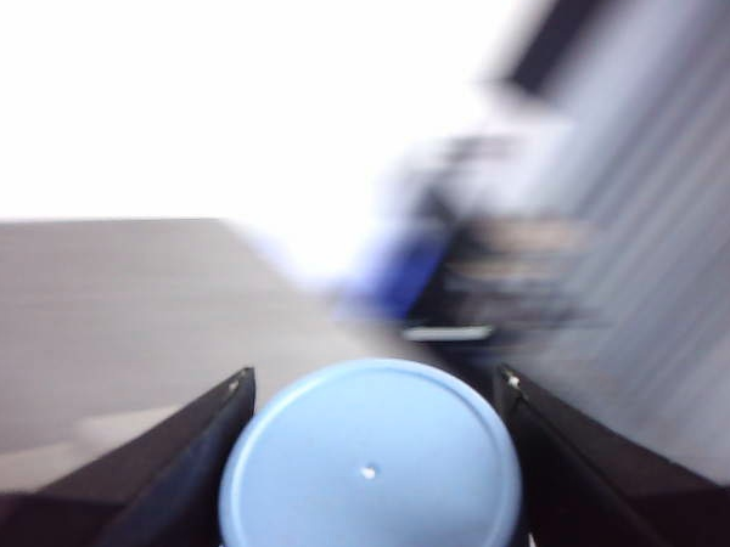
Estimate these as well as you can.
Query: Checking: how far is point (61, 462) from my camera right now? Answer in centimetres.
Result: Point (61, 462) sits 48.3 centimetres from the camera.
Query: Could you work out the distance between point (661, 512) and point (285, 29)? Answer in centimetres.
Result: Taking depth into account, point (661, 512) and point (285, 29) are 84.3 centimetres apart.
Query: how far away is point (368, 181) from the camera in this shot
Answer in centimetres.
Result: The depth of point (368, 181) is 127.9 centimetres.
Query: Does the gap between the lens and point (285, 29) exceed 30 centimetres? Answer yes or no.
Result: Yes
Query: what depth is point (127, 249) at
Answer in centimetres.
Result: Looking through the camera, point (127, 249) is about 76.6 centimetres away.
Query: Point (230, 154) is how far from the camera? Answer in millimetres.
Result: In this image, the depth of point (230, 154) is roughly 896 millimetres.
